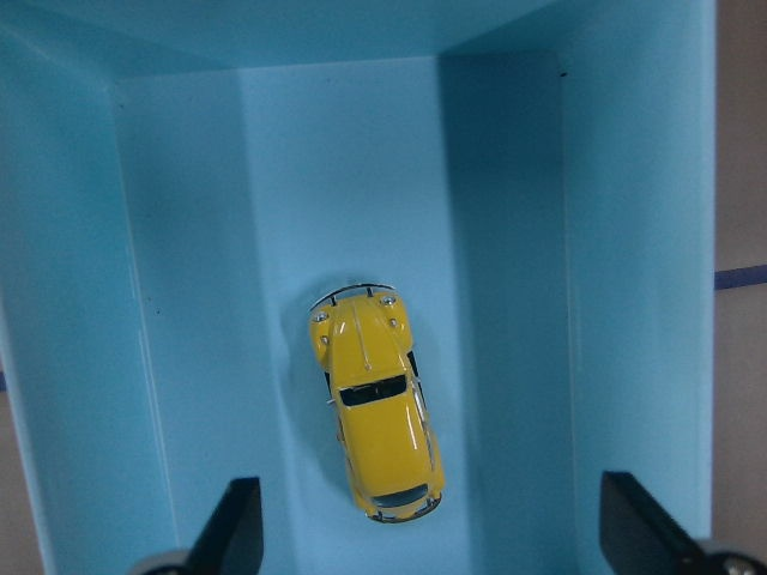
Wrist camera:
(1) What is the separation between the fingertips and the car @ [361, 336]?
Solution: approximately 102mm
